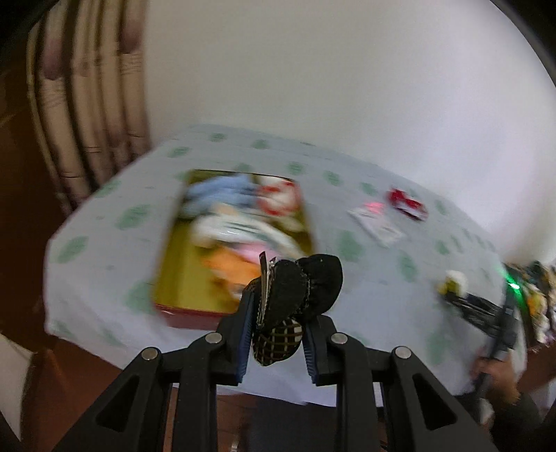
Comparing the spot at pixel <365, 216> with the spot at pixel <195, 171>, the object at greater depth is the spot at pixel <365, 216>.
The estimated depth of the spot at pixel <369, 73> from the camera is 0.389 metres.
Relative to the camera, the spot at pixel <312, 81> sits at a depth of 0.451 metres.
